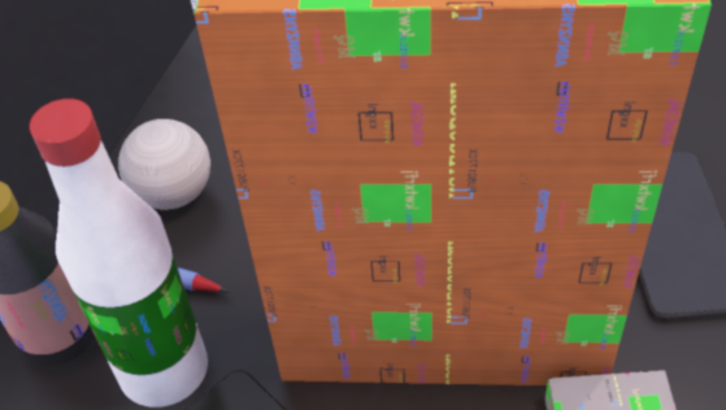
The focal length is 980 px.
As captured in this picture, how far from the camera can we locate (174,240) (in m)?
0.717

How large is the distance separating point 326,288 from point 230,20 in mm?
195

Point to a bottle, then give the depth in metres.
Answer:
[24,275], 0.581 metres

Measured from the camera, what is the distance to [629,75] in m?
0.420

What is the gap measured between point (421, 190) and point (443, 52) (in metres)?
0.089

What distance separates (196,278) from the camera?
0.679 metres

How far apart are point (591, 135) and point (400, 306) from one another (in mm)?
168

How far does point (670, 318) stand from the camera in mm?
644

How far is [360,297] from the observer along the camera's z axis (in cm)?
55.8

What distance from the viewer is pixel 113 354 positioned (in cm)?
58.6

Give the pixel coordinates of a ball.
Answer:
(165, 164)

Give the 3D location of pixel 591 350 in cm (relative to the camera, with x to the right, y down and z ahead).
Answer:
(13.7, 8.8, 58.8)

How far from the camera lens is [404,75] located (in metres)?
0.426

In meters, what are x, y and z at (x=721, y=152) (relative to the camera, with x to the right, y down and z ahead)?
(0.270, -0.040, 0.742)

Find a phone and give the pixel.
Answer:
[691,252]

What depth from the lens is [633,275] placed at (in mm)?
528
